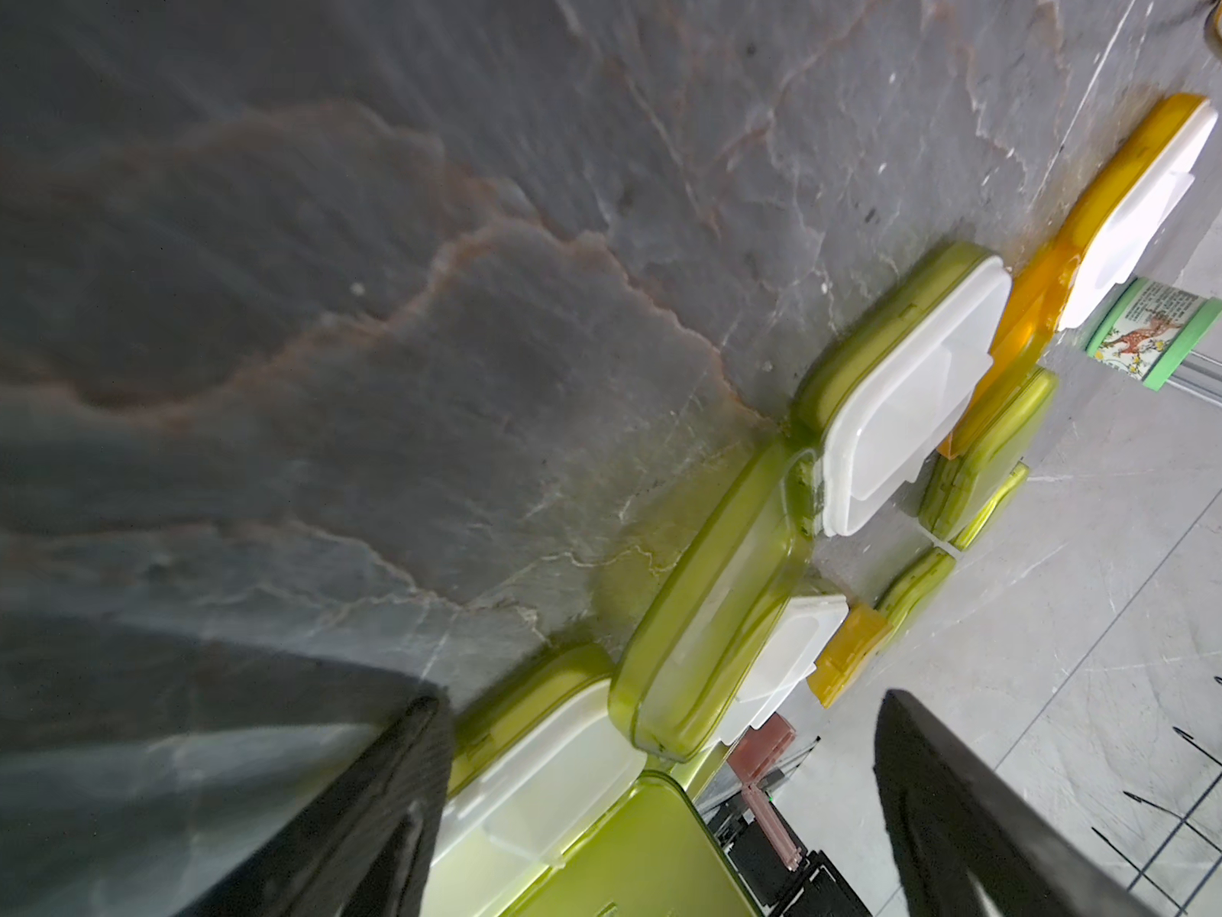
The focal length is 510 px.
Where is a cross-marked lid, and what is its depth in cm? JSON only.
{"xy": [884, 399], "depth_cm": 11.5}
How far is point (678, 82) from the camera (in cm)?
6.0
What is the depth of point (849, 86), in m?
0.08
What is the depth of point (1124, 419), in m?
0.75
